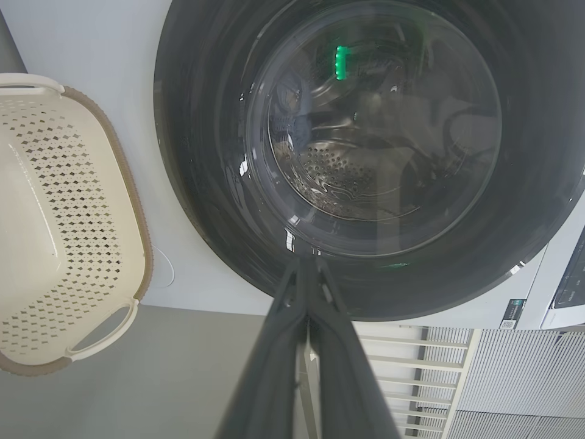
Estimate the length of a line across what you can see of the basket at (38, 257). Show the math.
Physical size ~ 30.3 cm
Edges: (38, 374), (39, 76)
Size in pixels = sqrt((39 - 38)**2 + (374 - 76)**2) = 298 px
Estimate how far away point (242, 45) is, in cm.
29.9
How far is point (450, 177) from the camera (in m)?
0.354
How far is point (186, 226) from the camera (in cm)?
45.3
